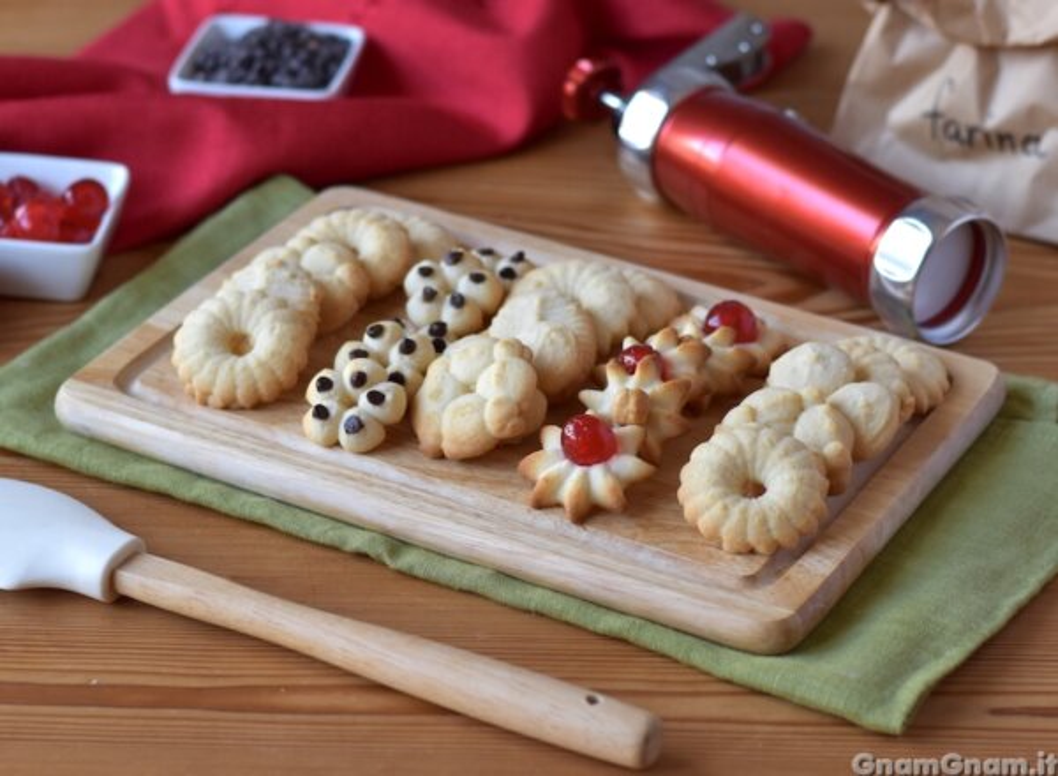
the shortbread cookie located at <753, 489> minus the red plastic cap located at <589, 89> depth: -8.0 inches
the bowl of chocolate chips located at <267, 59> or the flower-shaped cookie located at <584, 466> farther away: the bowl of chocolate chips
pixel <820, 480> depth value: 31.5 inches
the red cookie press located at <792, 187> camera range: 36.7 inches
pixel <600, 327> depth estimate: 34.5 inches
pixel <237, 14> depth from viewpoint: 43.2 inches
